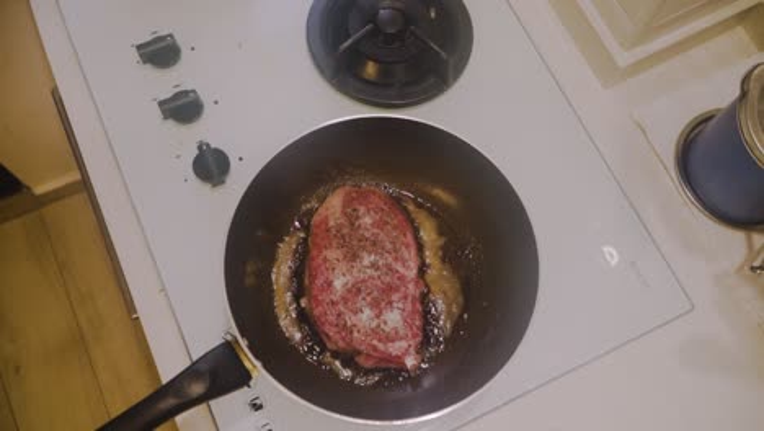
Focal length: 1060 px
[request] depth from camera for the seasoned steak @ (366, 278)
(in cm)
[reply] 96.8 cm or so.
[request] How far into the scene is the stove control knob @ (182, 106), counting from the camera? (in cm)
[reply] 100.6 cm.
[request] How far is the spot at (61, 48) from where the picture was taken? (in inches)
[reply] Roughly 41.5 in.
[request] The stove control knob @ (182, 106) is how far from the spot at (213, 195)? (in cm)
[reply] The distance is about 8.9 cm.
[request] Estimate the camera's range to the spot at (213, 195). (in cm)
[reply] Maybe 100.1 cm.
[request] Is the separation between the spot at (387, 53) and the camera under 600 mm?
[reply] No
